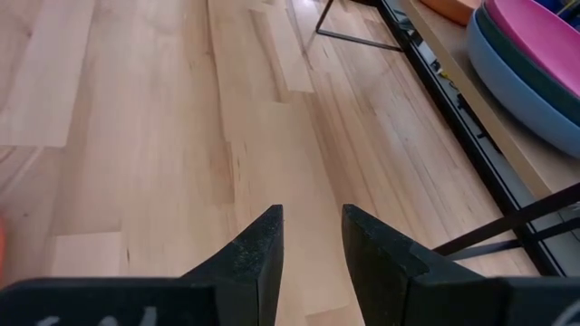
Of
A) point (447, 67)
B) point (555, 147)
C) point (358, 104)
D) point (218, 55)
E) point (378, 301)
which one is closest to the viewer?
point (378, 301)

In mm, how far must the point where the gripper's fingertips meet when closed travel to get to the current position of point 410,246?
42

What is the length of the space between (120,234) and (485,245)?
0.415 metres

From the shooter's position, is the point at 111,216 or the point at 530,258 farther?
the point at 530,258

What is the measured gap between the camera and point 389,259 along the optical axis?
0.071 m

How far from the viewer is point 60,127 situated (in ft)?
0.842

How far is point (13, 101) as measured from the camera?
25.4 cm

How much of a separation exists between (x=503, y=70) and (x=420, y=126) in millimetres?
250

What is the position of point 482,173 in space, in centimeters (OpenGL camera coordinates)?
(30.1, -1.2, -45.3)

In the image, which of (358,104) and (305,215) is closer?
(305,215)

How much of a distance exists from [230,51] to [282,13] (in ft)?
0.545

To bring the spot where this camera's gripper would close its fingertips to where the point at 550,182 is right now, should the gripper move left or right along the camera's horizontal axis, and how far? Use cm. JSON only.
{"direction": "right", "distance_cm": 18.1}

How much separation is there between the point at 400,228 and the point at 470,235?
0.283ft

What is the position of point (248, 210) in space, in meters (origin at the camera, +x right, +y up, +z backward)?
(-0.038, -0.043, -0.279)

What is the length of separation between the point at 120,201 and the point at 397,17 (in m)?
0.655

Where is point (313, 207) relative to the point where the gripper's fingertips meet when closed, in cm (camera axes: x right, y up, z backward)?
(1.4, -2.6, -19.8)

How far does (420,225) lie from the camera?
0.351 metres

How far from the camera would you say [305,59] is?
0.452 meters

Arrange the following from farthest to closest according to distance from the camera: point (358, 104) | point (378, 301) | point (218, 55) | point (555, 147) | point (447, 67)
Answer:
1. point (358, 104)
2. point (218, 55)
3. point (447, 67)
4. point (555, 147)
5. point (378, 301)

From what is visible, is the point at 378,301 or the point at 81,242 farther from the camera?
the point at 81,242

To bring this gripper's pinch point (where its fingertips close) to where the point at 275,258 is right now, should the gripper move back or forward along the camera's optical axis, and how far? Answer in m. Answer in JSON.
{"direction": "back", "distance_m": 0.026}

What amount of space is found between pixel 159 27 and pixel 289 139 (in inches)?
8.77

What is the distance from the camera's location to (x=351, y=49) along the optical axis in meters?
0.523

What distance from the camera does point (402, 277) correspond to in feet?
0.212

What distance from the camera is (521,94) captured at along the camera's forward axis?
0.715 ft

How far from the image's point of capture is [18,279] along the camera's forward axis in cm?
19.1

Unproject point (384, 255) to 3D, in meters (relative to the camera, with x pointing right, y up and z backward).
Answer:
(0.024, -0.023, -0.073)
